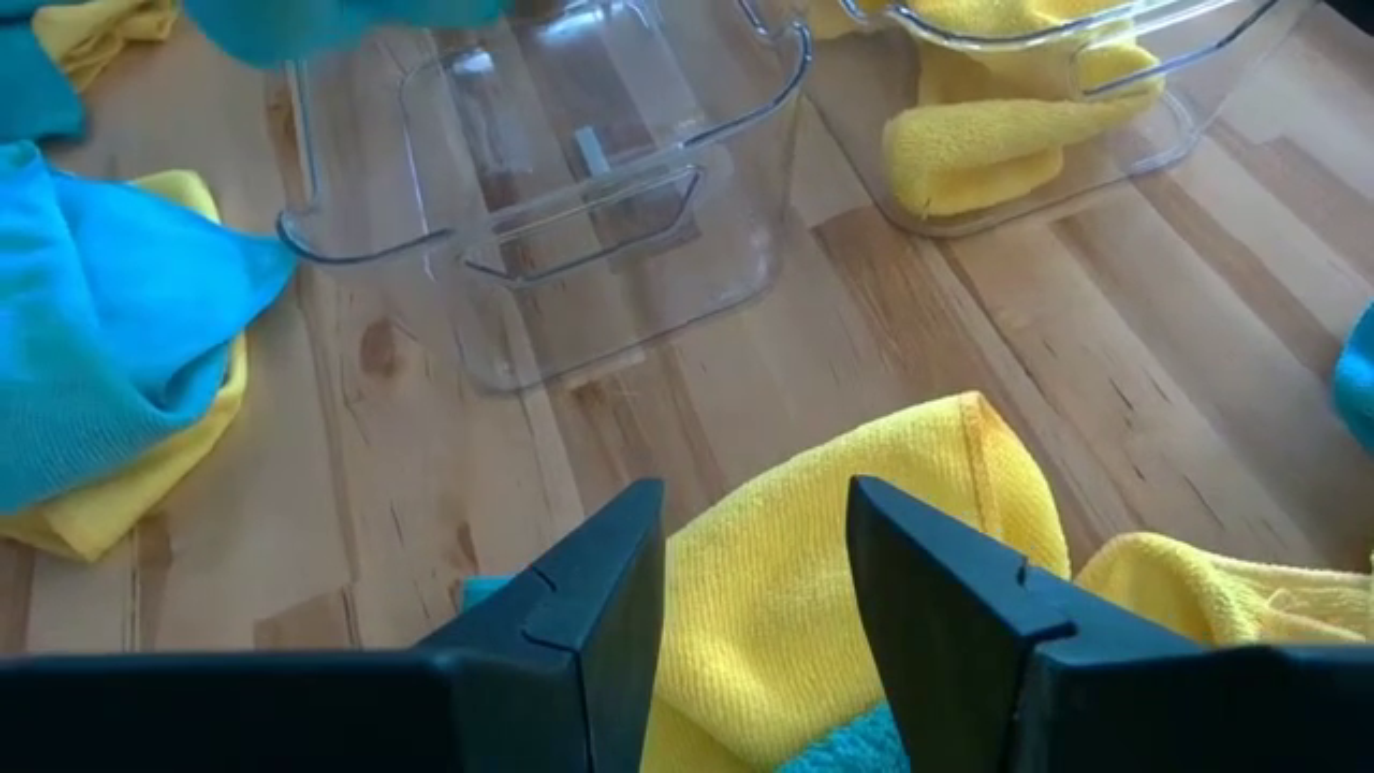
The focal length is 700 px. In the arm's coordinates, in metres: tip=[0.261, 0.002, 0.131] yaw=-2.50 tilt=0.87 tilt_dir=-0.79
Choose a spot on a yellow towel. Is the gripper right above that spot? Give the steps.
Yellow towel: pixel (778, 572)
Where the gripper would land: (790, 624)
Gap right in the image ~ -0.003 m
Gap up in the image ~ 0.015 m
Image right, in the arm's axes = (cos(yaw), sin(yaw)) = (cos(-2.50), sin(-2.50)) = (-0.801, -0.598)
Image up, in the arm's axes = (-sin(yaw), cos(yaw)) = (0.598, -0.801)
Move = gap right * image right + gap up * image up = -0.003 * (-0.801, -0.598) + 0.015 * (0.598, -0.801) = (0.011, -0.010) m
New position = tip + move = (0.261, 0.002) + (0.011, -0.010) = (0.272, -0.008) m
Length of the move = sqrt(0.011**2 + (-0.010)**2) = 0.015 m
Lined up (within 0.02 m)? 0.015 < 0.02, so yes
